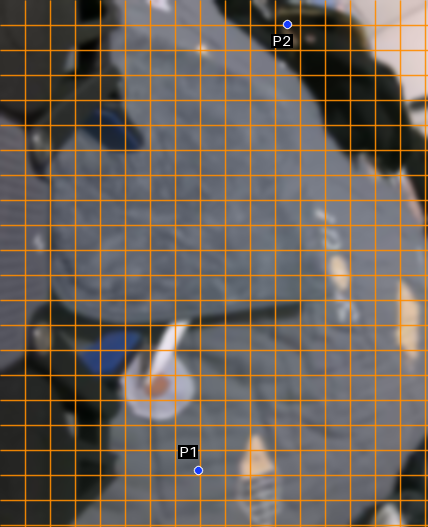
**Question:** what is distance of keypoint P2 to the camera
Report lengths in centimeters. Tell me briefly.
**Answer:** Around 63.3 centimeters.

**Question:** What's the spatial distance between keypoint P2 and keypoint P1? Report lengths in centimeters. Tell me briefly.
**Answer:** Close to 88.2 centimeters.

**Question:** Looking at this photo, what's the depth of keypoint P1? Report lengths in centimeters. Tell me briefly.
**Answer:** It's roughly 24.7 centimeters from the lens.

